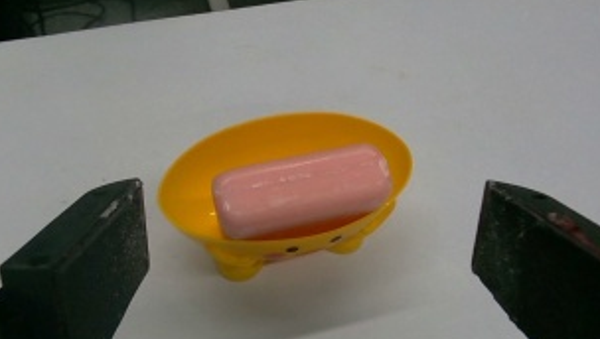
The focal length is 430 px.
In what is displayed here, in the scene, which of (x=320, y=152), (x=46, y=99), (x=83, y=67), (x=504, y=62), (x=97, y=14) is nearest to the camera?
(x=320, y=152)

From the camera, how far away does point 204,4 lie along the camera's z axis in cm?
164.2

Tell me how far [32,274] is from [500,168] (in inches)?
11.56

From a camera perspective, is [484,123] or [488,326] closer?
[488,326]

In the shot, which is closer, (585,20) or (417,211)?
(417,211)

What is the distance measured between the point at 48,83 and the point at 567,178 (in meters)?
0.377

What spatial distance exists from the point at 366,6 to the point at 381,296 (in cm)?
28.0

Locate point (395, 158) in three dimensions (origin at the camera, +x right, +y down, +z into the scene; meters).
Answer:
(0.050, -0.006, 0.228)

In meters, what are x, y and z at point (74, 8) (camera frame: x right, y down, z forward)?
(-0.858, -0.611, 1.578)

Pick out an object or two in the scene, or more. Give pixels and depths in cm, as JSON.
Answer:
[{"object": "dish", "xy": [194, 196], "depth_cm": 22.1}]

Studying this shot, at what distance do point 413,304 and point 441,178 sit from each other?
0.091 meters

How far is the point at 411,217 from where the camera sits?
266 mm

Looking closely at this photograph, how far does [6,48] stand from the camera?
338mm

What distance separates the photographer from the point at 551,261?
0.252 ft

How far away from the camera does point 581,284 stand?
0.071 m

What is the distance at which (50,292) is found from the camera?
0.198ft

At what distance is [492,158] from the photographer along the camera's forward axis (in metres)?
0.302

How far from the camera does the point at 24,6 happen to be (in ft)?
5.068
